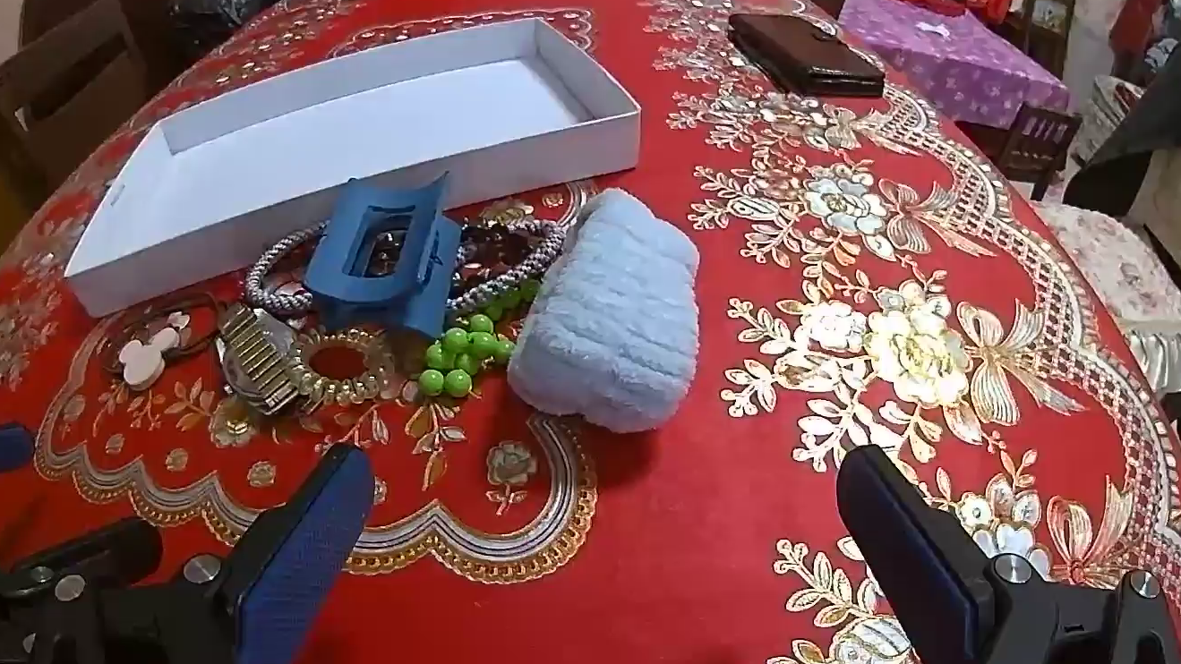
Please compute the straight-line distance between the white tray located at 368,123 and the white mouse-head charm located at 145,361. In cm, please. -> 22.3 centimeters
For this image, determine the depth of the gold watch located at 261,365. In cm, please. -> 18.0 centimeters
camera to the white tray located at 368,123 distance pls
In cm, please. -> 34.8 centimeters
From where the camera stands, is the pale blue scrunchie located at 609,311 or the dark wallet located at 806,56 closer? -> The pale blue scrunchie
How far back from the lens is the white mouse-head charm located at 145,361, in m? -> 0.190 meters
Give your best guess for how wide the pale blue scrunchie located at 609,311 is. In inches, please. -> 2.0 inches
